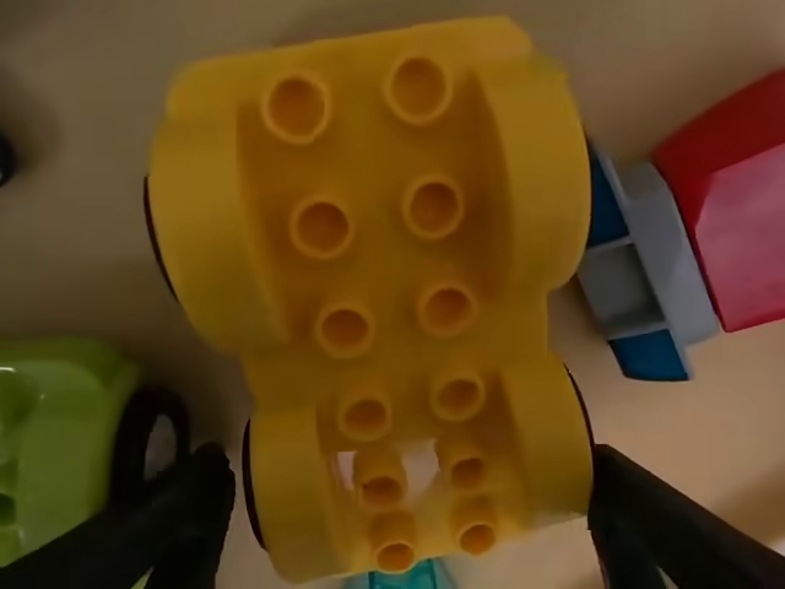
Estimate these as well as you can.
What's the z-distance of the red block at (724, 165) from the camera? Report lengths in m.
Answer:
Around 0.076 m
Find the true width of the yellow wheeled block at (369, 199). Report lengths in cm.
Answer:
Around 5.3 cm
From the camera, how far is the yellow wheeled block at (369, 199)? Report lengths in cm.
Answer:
Around 6.9 cm
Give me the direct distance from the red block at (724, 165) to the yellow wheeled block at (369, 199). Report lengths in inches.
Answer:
Around 2.2 in
